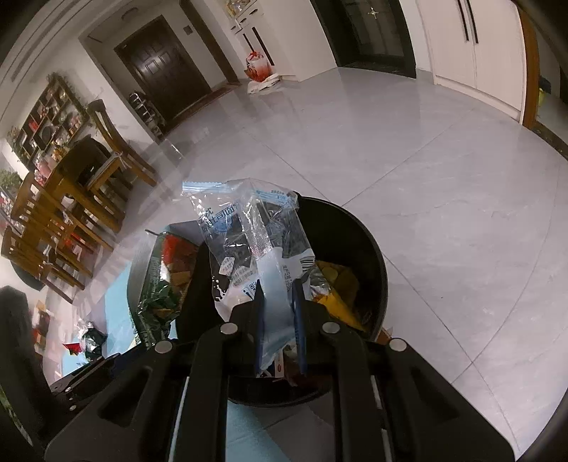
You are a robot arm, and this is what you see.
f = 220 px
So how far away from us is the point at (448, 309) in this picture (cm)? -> 36.9cm
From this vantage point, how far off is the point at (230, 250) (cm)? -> 15.5cm
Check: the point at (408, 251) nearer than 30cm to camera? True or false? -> false
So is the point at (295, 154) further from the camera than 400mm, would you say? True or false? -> true
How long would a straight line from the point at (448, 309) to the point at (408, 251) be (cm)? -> 18.7cm
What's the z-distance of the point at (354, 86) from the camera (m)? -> 1.210m
